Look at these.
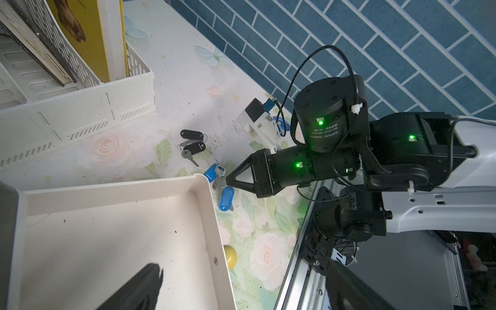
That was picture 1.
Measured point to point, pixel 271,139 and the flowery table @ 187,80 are 0.295 m apart.
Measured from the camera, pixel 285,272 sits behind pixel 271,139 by 0.055 m.
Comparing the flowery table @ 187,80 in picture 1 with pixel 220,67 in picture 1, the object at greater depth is pixel 220,67 in picture 1.
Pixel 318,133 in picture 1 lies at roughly 0.195 m from the camera.
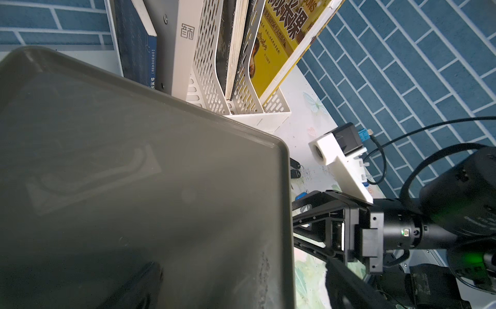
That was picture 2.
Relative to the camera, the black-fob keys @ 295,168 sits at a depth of 0.468 m.
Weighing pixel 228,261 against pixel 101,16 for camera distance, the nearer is pixel 228,261.
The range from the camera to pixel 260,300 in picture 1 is 0.305 m.
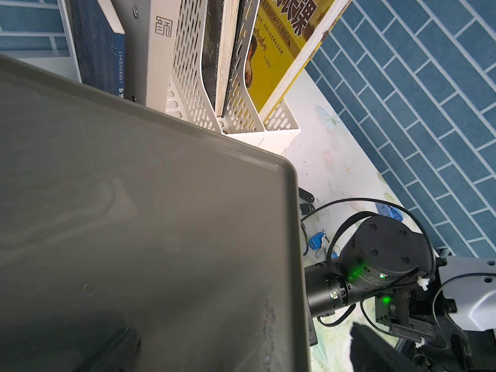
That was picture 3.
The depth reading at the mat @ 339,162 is 0.588 m.
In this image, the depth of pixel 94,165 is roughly 0.118 m.
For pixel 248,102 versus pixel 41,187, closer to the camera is pixel 41,187.
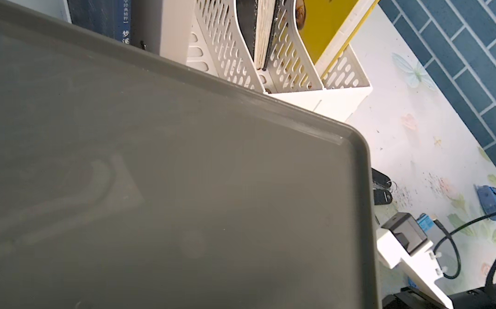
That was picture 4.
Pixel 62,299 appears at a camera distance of 0.103 m.
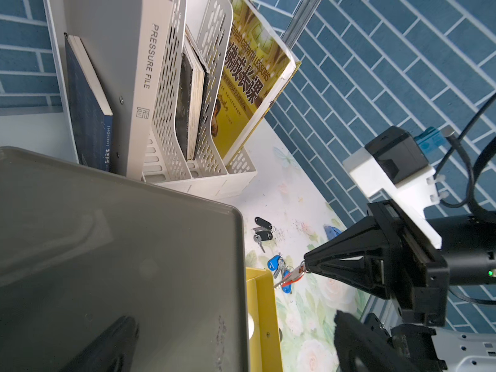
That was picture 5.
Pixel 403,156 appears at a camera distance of 0.164 m.
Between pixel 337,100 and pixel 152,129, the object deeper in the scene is pixel 337,100.
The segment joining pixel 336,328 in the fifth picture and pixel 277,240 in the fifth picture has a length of 0.430 m.
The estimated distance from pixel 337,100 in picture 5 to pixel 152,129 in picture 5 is 0.555 m.
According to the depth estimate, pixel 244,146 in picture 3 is 0.161 m from the camera.
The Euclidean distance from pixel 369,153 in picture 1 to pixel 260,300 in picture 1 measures 0.281 m.
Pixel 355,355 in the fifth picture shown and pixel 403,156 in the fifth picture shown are 0.138 m apart.
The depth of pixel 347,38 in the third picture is 0.664 m.
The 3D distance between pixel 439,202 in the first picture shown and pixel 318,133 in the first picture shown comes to 0.228 m.
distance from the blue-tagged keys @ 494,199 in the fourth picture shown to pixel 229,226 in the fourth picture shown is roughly 0.572 m
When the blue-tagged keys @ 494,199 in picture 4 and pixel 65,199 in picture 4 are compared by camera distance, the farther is the blue-tagged keys @ 494,199 in picture 4.
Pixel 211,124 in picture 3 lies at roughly 0.370 m from the camera.
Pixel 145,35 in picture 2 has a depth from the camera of 0.193 m.
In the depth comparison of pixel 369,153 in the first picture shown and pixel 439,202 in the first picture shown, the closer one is pixel 369,153 in the first picture shown.
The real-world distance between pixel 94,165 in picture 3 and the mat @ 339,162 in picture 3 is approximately 0.568 m.
